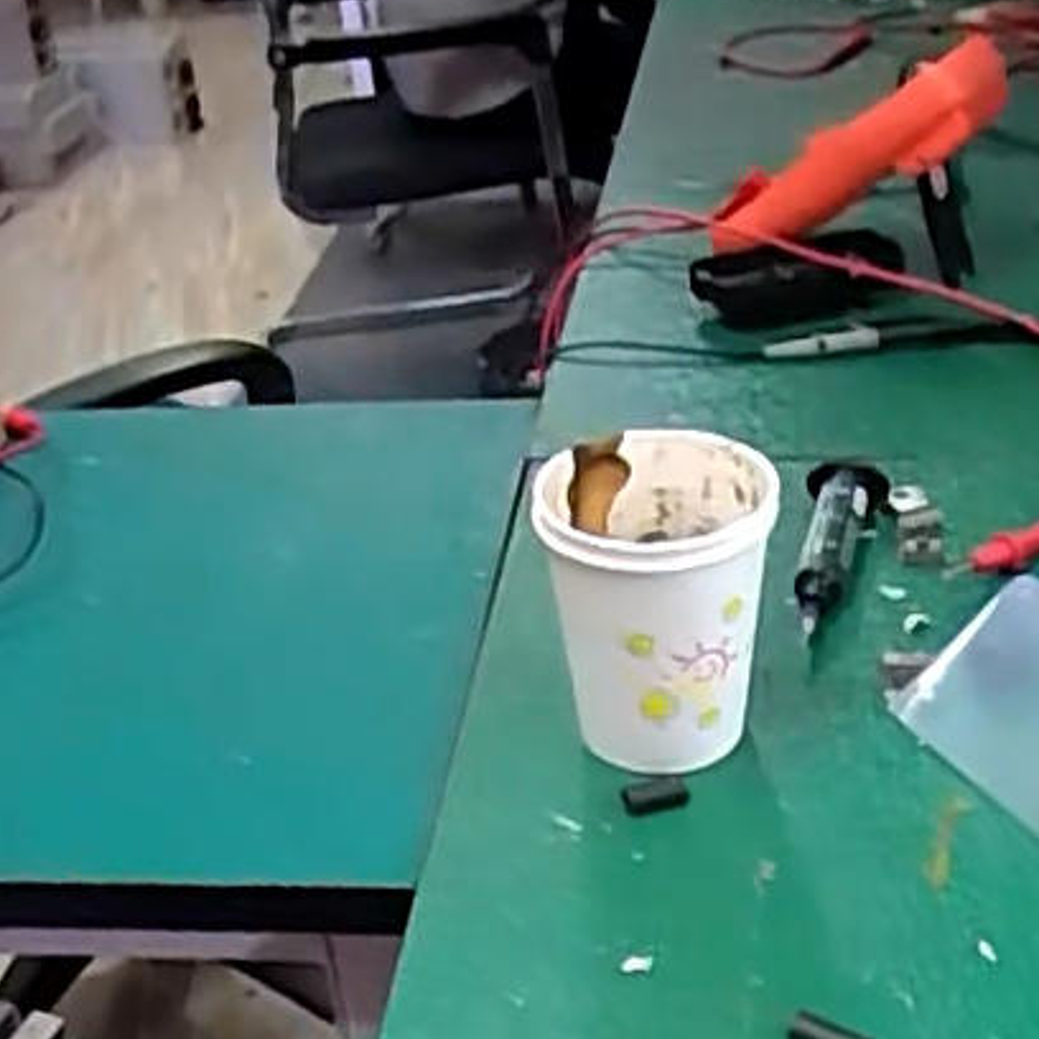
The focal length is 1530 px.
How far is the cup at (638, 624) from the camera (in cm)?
48.2
